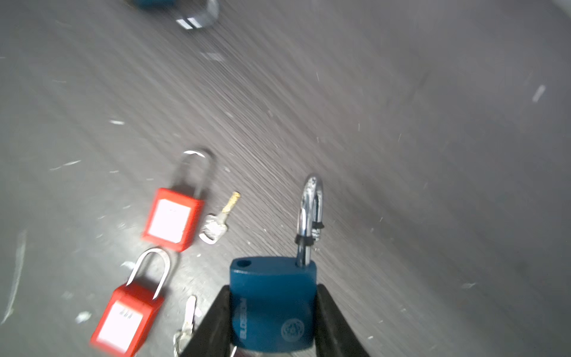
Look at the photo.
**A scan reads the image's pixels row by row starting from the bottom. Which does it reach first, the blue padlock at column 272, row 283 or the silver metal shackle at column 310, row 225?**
the blue padlock

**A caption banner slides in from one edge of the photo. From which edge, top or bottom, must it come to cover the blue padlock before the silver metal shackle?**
bottom

